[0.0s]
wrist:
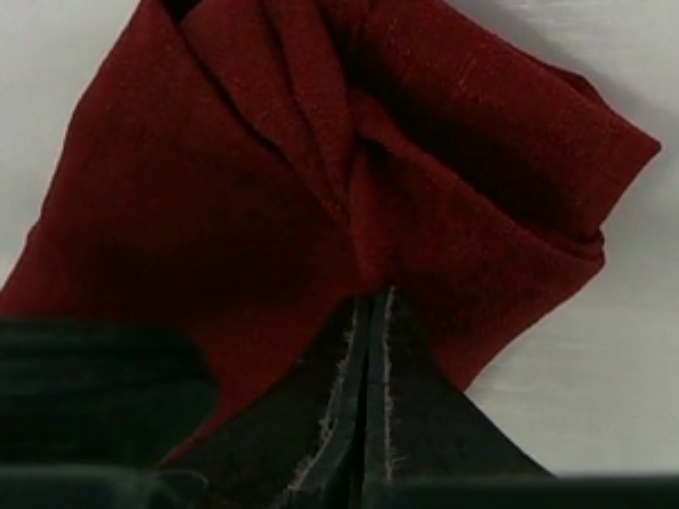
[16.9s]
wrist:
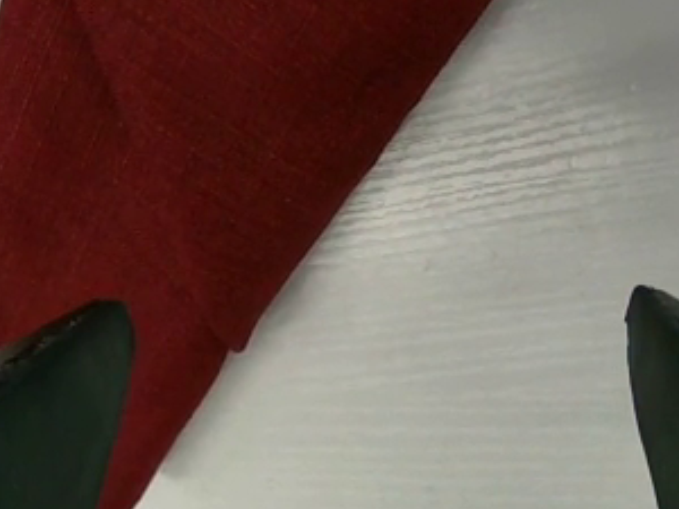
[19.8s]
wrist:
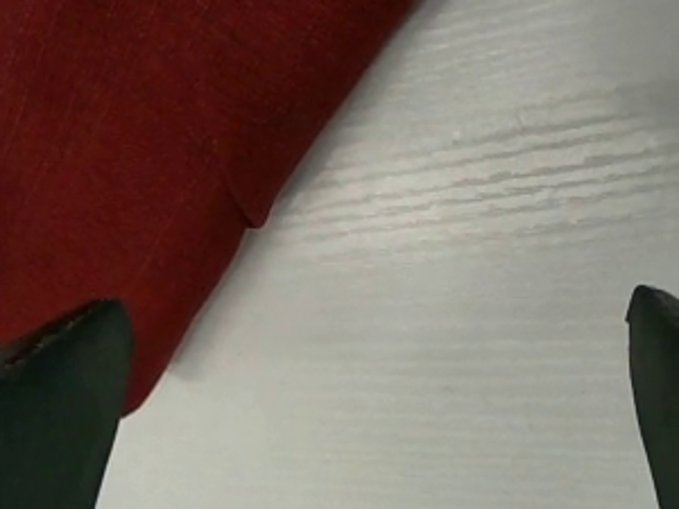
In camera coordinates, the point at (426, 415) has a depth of 249 mm.
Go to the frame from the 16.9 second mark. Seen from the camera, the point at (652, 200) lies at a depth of 188 mm.
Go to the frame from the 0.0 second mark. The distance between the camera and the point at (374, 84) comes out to 155 mm.
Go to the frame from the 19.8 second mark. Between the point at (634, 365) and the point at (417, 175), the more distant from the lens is the point at (417, 175).
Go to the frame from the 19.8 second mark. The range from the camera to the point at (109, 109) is 220 mm.
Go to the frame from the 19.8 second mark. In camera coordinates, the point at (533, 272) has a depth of 214 mm.
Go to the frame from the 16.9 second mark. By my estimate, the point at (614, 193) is 190 mm from the camera.
